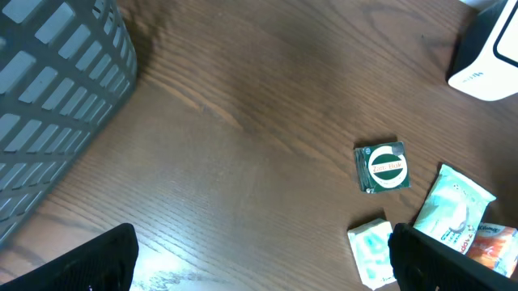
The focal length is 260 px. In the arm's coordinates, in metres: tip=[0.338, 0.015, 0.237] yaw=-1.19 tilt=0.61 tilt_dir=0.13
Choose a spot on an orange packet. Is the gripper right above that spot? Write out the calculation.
Orange packet: pixel (494, 250)
Going straight down, the gripper lands at: (225, 197)
Offset right in the picture ≈ 0.343 m
Offset up in the picture ≈ -0.063 m
Picture right, in the arm's axes = (cos(yaw), sin(yaw)) = (cos(-1.19), sin(-1.19)) = (0.372, -0.928)
Picture up, in the arm's axes = (-sin(yaw), cos(yaw)) = (0.928, 0.372)
Move = offset right × picture right + offset up × picture up = 0.343 × (0.372, -0.928) + (-0.063) × (0.928, 0.372) = (0.069, -0.342) m
New position = tip + move = (0.338, 0.015) + (0.069, -0.342) = (0.407, -0.327) m
Length of the move = √(0.069² + (-0.342)²) = 0.349 m
Lined up (within 0.02 m)? 0.349 ≥ 0.02, so no
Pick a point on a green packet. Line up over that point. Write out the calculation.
Green packet: pixel (382, 166)
Going straight down, the gripper lands at: (225, 197)
Offset right in the picture ≈ 0.201 m
Offset up in the picture ≈ 0.043 m
Picture right, in the arm's axes = (cos(yaw), sin(yaw)) = (cos(-1.19), sin(-1.19)) = (0.372, -0.928)
Picture up, in the arm's axes = (-sin(yaw), cos(yaw)) = (0.928, 0.372)
Move = offset right × picture right + offset up × picture up = 0.201 × (0.372, -0.928) + 0.043 × (0.928, 0.372) = (0.115, -0.171) m
New position = tip + move = (0.338, 0.015) + (0.115, -0.171) = (0.453, -0.156) m
Length of the move = √(0.115² + (-0.171)²) = 0.206 m
Lined up before moving (within 0.02 m)? 0.206 ≥ 0.02, so no
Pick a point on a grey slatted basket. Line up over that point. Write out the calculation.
Grey slatted basket: pixel (69, 56)
Going straight down, the gripper lands at: (225, 197)
Offset right in the picture ≈ -0.120 m
Offset up in the picture ≈ 0.105 m
Picture right, in the arm's axes = (cos(yaw), sin(yaw)) = (cos(-1.19), sin(-1.19)) = (0.372, -0.928)
Picture up, in the arm's axes = (-sin(yaw), cos(yaw)) = (0.928, 0.372)
Move = offset right × picture right + offset up × picture up = -0.120 × (0.372, -0.928) + 0.105 × (0.928, 0.372) = (0.053, 0.150) m
New position = tip + move = (0.338, 0.015) + (0.053, 0.150) = (0.391, 0.165) m
Length of the move = √(0.053² + 0.150²) = 0.159 m
Lined up before moving (within 0.02 m)? 0.159 ≥ 0.02, so no
